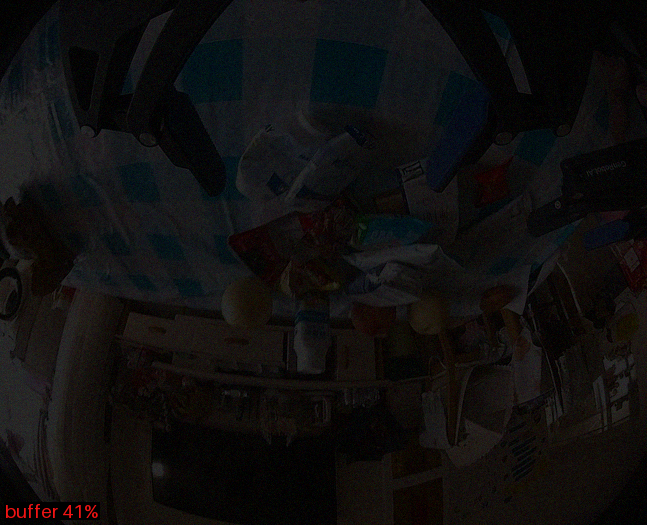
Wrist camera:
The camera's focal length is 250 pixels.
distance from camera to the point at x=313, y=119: 180mm
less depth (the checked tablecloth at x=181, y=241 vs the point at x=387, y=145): The point at x=387, y=145
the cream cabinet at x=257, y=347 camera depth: 1332mm
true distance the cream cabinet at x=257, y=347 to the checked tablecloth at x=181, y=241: 1173mm
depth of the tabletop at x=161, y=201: 244mm
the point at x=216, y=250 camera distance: 320mm
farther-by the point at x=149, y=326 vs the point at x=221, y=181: 1142mm
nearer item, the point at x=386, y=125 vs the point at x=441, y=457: The point at x=386, y=125
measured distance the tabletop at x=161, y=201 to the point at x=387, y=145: 261mm
